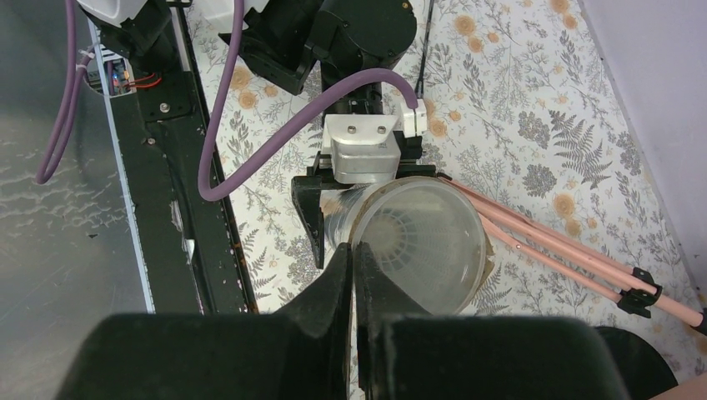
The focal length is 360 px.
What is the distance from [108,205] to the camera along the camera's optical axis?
50.9cm

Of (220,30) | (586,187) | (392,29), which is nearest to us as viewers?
(392,29)

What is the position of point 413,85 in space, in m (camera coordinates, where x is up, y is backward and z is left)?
(0.200, -0.605, -0.094)

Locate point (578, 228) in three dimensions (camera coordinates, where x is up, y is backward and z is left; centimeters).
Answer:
(-4.2, -60.4, -37.3)

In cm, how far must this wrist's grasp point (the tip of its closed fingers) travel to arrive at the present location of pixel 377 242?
2.4

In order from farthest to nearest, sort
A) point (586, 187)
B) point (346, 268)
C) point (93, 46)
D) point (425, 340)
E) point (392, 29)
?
point (586, 187) → point (93, 46) → point (392, 29) → point (346, 268) → point (425, 340)

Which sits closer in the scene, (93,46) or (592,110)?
(93,46)

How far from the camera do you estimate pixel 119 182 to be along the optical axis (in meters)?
0.52

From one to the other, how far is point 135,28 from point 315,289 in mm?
470

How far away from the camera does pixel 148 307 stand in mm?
494

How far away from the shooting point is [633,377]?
555 millimetres

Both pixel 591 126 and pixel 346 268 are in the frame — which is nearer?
pixel 346 268

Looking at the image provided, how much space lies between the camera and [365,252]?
127 millimetres

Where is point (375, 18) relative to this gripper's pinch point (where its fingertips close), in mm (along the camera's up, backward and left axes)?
(150, -105, -14)

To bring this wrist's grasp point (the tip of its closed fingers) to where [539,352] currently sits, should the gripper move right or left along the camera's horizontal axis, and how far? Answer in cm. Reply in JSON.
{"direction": "right", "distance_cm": 1.7}

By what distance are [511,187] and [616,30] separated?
36.0 centimetres

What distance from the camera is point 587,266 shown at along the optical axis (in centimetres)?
48.1

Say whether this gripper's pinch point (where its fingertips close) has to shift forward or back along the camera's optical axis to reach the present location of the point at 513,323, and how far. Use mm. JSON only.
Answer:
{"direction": "back", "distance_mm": 116}

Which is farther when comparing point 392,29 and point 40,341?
point 40,341

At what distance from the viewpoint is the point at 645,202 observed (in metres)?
0.63

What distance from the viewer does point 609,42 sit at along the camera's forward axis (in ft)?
2.18

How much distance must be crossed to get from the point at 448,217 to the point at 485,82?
53.6 centimetres

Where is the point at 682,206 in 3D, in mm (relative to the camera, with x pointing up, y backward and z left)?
(-4, -622, -567)

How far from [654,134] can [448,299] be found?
69.4 centimetres

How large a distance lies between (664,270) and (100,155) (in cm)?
92.7

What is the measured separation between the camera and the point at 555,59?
65.3 centimetres

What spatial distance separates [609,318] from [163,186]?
28.70 inches
